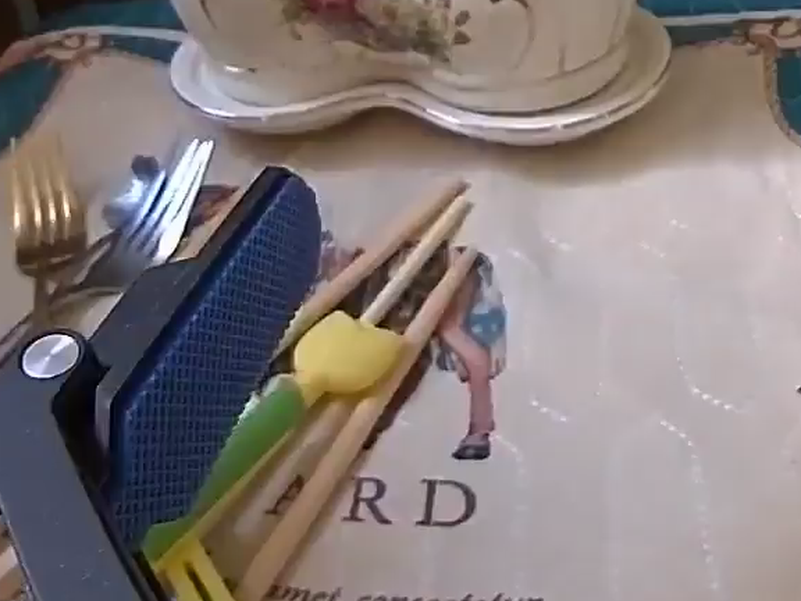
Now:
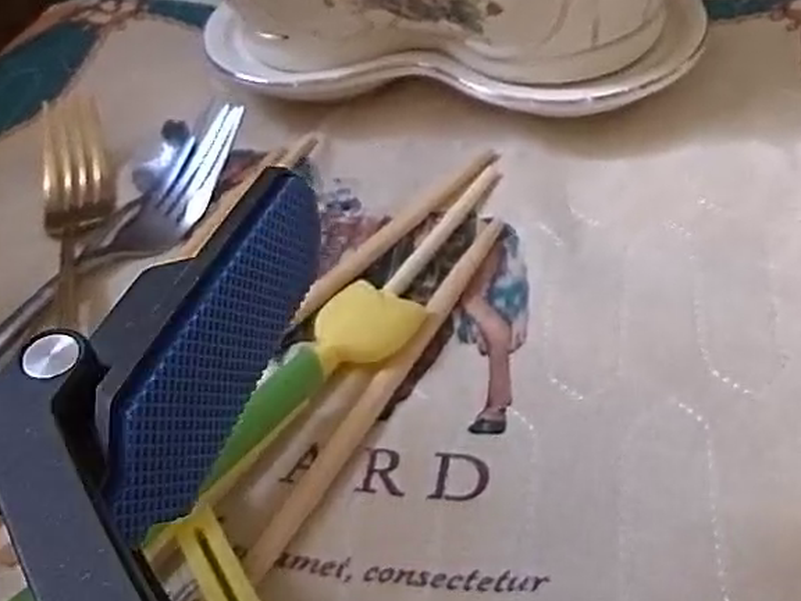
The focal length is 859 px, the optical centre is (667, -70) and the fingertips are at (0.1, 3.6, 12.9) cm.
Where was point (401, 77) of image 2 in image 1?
[369, 108]
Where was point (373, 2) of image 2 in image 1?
[340, 33]
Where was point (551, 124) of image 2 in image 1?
[521, 152]
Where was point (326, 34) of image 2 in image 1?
[293, 66]
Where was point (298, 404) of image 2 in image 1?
[282, 436]
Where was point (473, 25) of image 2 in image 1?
[440, 55]
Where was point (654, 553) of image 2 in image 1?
[646, 568]
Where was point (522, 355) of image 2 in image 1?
[502, 380]
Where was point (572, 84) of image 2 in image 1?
[540, 111]
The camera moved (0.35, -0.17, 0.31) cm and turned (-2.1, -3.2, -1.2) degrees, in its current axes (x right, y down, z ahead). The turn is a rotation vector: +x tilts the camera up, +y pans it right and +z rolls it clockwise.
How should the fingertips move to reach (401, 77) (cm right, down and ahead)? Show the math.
Match in image 1: (369, 108)
Lens distortion: too large to triangulate
Depth by eye ~ 27.5 cm
Right of the camera ~ -8.9 cm
Down from the camera ~ 4.9 cm
From the fingertips = (right, down, depth) - fingertips = (-8.9, 4.9, 27.5) - (0.1, 3.6, 12.9) = (-9.0, 1.3, 14.6) cm
If I closed now, would that point be between the fingertips? no
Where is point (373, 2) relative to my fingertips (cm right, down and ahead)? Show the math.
Match in image 1: (340, 33)
Lens distortion: too large to triangulate
Depth by eye ~ 26.4 cm
Right of the camera ~ -9.4 cm
Down from the camera ~ 2.3 cm
From the fingertips = (right, down, depth) - fingertips = (-9.4, 2.3, 26.4) - (0.1, 3.6, 12.9) = (-9.5, -1.3, 13.5) cm
If I closed now, would that point be between the fingertips? no
